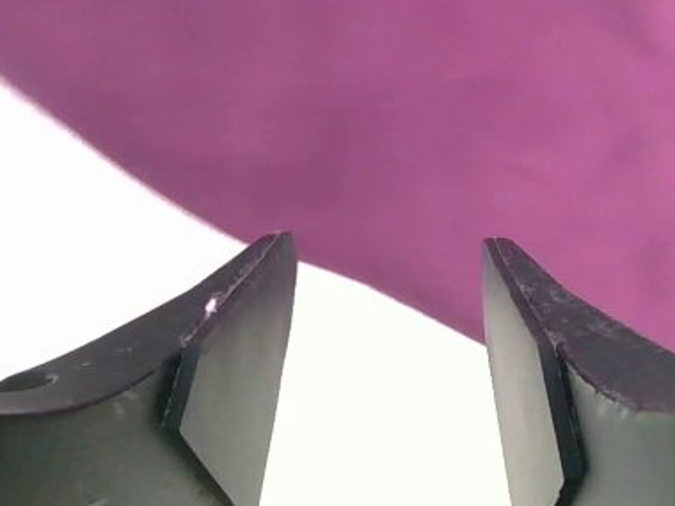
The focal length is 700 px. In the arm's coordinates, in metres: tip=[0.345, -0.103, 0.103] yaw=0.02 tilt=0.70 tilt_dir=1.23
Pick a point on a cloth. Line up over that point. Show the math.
Cloth: pixel (619, 4)
Where the gripper would land: (330, 174)
Gap right in the picture ~ 0.095 m
Gap up in the picture ~ 0.051 m
Picture right, in the arm's axes = (cos(yaw), sin(yaw)) = (cos(0.02), sin(0.02)) = (1.000, 0.020)
Picture up, in the arm's axes = (-sin(yaw), cos(yaw)) = (-0.020, 1.000)
Move = gap right * picture right + gap up * picture up = 0.095 * (1.000, 0.020) + 0.051 * (-0.020, 1.000) = (0.094, 0.053) m
Target = tip + move = (0.345, -0.103) + (0.094, 0.053) = (0.439, -0.050) m
Distance to move = sqrt(0.094**2 + 0.053**2) = 0.108 m
Lined up already (within 0.02 m)? 0.108 >= 0.02, so no
